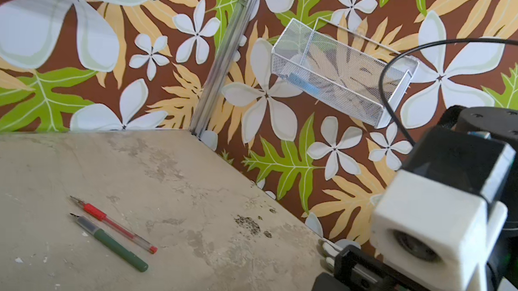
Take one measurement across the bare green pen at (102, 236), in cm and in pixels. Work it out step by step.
Actual size ~ 12.4 cm
Edges: (72, 213), (146, 270)
Apparent size = sqrt((146 - 72)**2 + (270 - 213)**2) = 93 px
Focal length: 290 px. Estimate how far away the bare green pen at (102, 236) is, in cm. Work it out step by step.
Depth = focal length * actual size / apparent size = 290 * 12.4 / 93 = 38.7 cm
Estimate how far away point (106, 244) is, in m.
0.37
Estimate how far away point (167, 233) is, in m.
0.45
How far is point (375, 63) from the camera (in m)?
0.66
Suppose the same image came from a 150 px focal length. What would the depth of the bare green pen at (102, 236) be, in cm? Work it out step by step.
Depth = focal length * actual size / apparent size = 150 * 12.4 / 93 = 20.0 cm
